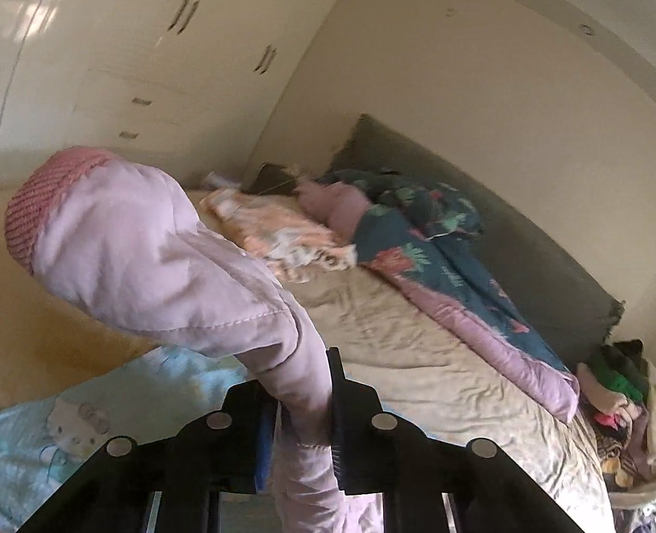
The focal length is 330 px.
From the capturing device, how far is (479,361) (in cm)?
106.2

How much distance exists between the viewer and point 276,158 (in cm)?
242.5

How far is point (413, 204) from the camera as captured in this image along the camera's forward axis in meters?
1.388

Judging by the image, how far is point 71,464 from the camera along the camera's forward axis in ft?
0.662

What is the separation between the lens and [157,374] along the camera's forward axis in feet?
1.206

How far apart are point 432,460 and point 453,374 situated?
907 millimetres

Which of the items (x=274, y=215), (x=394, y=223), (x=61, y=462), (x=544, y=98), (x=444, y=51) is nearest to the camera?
(x=61, y=462)

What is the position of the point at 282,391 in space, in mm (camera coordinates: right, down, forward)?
(-12, 34, 84)

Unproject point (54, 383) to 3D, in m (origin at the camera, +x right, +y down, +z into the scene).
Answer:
(-0.317, 0.134, 0.263)

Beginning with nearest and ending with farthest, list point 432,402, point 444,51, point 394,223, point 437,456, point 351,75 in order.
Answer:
point 437,456, point 432,402, point 394,223, point 444,51, point 351,75

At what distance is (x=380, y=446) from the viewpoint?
2.77 inches

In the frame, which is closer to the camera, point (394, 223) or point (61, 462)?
point (61, 462)

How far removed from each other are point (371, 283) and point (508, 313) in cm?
64.3

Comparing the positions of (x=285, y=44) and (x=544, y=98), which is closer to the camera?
(x=544, y=98)

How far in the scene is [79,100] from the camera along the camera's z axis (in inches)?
43.83

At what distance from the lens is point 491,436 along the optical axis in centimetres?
66.8

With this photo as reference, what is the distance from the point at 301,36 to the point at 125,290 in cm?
267.9

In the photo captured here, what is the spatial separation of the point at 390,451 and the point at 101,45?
6.034 feet

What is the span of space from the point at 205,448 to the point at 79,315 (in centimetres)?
44.1

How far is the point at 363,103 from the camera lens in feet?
6.987

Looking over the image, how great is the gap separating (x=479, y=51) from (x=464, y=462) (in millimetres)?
2549

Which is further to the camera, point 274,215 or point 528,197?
point 528,197

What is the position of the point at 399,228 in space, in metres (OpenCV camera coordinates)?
(0.289, -0.153, 1.303)
